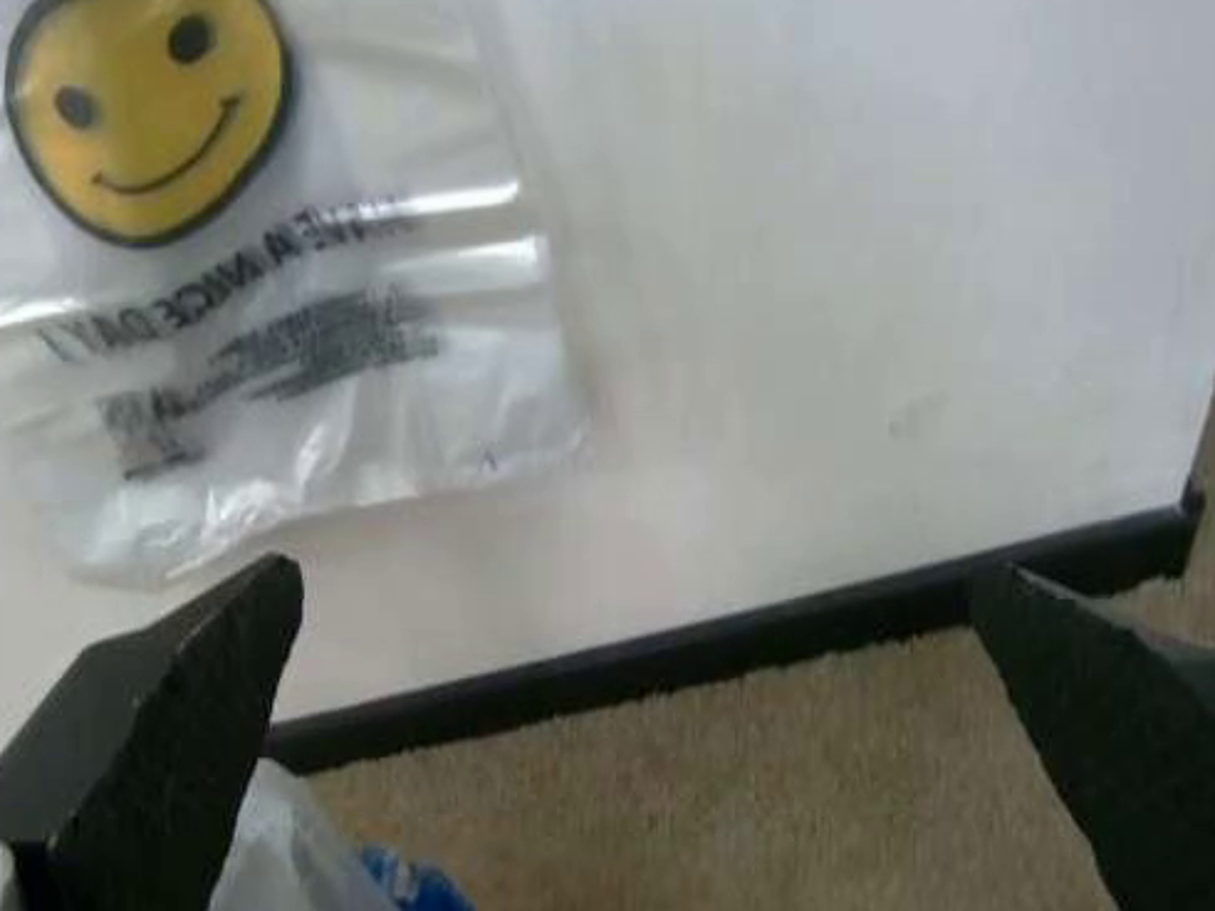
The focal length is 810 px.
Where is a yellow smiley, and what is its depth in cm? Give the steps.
Location: (147, 70)
Edges: (30, 164), (274, 18)
Size in pixels = √((274 − 30)² + (164 − 18)²) = 284 px
Actual size ≈ 12.2 cm
Distance from the camera = focal length × actual size / size in pixels = 810 × 12.2 / 284 = 34.8 cm
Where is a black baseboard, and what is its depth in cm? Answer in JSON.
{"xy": [1109, 558], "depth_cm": 52.0}
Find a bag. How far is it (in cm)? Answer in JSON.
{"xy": [214, 226], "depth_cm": 38.2}
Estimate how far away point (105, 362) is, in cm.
41.2
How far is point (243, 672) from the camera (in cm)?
10.4
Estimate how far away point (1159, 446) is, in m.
0.48
